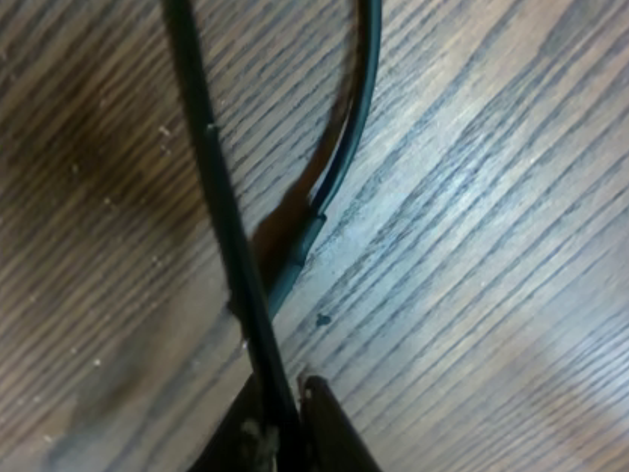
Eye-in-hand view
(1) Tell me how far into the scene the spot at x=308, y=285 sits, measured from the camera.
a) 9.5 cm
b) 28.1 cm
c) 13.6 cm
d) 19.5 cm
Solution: c
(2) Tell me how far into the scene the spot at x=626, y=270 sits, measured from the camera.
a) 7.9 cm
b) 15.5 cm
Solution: b
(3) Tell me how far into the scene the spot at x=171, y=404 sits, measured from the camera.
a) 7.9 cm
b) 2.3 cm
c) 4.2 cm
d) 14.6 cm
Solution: d
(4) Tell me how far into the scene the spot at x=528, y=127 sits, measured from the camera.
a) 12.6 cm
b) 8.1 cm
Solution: a
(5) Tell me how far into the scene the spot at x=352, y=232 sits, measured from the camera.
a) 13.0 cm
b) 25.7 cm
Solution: a
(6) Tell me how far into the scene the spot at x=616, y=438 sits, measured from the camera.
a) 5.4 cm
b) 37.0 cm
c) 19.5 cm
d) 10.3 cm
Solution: c
